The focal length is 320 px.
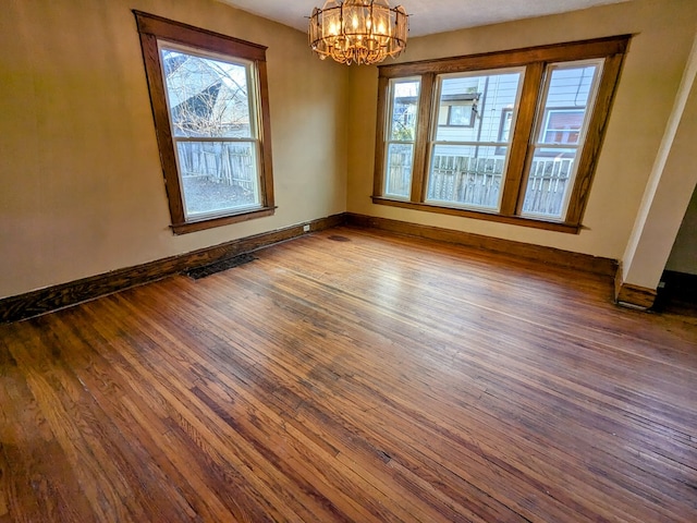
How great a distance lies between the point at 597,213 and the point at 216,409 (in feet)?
14.0

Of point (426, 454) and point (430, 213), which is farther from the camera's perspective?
point (430, 213)

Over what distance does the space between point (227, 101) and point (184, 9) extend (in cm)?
85

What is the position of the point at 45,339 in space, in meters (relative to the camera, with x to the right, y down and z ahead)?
(-2.24, 0.58, 2.36)

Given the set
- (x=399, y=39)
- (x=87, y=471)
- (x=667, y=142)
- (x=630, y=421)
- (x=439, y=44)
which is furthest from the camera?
(x=439, y=44)

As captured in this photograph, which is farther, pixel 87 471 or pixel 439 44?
pixel 439 44

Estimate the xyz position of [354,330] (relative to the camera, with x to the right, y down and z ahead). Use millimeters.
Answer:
(48, 554, 2555)

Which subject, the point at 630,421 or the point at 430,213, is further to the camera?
the point at 430,213

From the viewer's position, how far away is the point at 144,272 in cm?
326

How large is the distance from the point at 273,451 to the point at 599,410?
1.83 meters

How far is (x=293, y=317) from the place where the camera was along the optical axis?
2721mm

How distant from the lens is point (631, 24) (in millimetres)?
3115

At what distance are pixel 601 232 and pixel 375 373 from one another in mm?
3320

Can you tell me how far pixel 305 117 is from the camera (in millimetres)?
4512

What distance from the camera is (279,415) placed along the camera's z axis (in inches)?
69.0

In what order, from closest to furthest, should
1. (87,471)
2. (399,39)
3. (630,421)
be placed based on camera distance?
1. (87,471)
2. (630,421)
3. (399,39)

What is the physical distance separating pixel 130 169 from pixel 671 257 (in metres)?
5.60

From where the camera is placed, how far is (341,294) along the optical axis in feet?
10.3

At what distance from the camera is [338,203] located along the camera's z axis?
18.0 ft

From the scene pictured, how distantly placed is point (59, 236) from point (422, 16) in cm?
422

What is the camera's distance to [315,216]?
5.12 metres

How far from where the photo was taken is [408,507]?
1325 mm

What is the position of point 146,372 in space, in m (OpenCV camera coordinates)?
(-1.30, 0.71, 2.05)
